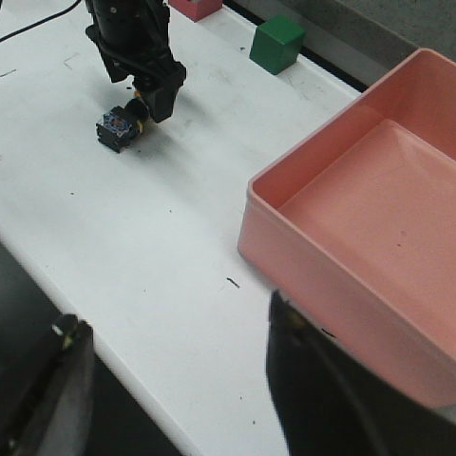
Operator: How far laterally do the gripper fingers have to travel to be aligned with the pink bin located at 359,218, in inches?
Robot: 7.9 inches right.
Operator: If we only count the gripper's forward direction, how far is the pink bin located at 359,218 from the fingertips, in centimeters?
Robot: 37.7 centimeters.
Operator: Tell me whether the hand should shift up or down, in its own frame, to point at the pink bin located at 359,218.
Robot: Down.
